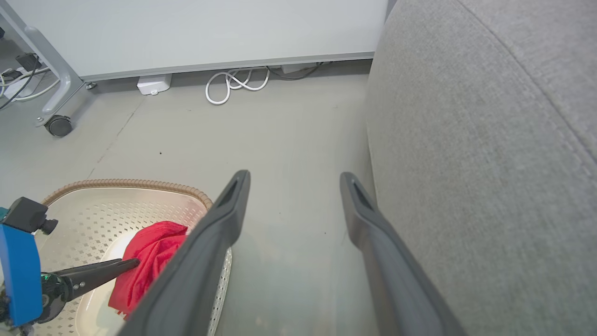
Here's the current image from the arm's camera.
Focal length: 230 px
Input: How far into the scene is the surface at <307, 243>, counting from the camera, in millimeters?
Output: 408
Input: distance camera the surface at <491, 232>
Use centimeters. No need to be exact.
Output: 11
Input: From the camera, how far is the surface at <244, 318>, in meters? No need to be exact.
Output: 0.35
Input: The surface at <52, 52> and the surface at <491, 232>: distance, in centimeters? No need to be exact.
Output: 102
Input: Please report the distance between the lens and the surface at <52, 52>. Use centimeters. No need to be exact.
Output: 62
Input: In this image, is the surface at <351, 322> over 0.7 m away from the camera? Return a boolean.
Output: false
